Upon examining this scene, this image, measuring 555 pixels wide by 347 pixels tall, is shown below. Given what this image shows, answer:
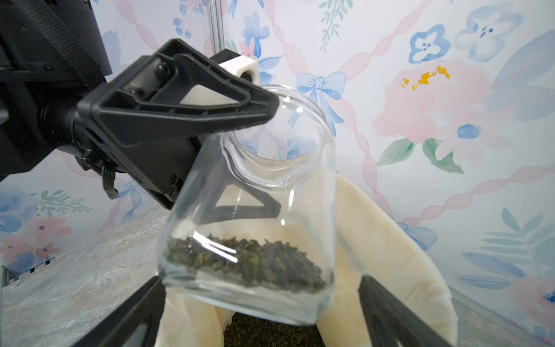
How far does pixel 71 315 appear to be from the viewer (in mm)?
401

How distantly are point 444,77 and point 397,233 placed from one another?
34.2cm

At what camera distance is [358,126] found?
1.748 ft

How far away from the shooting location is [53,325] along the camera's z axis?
384 mm

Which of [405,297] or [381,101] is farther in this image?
[381,101]

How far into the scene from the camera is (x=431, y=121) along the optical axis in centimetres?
43.8

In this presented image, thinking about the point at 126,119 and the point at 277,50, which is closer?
the point at 126,119

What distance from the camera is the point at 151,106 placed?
0.091 metres

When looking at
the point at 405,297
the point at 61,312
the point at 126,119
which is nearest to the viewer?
the point at 126,119

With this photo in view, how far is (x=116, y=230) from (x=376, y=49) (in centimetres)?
82.8

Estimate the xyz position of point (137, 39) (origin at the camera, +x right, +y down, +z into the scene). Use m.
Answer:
(-0.387, -0.344, 0.528)

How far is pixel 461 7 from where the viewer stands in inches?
14.14

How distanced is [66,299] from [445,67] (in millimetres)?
910

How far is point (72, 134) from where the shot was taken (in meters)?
0.141

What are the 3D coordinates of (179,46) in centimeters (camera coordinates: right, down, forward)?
(-5.6, -6.7, 11.0)

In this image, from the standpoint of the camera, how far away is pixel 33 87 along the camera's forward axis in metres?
0.128

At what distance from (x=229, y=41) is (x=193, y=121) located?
75.7cm
